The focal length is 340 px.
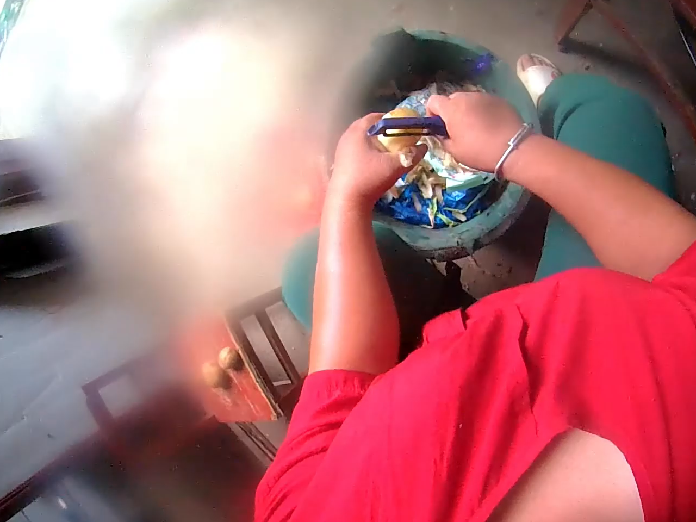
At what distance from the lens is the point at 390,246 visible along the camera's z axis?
17.95 inches

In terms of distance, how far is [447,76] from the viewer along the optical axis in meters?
0.525

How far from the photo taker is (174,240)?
0.833m

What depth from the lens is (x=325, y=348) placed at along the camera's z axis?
31.1cm

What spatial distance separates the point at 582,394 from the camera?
13.5 centimetres

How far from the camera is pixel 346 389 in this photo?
280 millimetres

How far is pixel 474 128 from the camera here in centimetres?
28.5

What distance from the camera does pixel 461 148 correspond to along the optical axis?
309mm

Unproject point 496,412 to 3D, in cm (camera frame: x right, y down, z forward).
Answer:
(8.1, 8.3, 15.7)

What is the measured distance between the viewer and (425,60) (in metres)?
0.518

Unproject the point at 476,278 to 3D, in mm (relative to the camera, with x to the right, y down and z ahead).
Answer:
(307, 41, 757)

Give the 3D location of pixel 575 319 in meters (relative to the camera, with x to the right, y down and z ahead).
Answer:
(0.137, 0.034, 0.165)

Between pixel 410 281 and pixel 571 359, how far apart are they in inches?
12.27

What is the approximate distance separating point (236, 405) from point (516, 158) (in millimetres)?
813
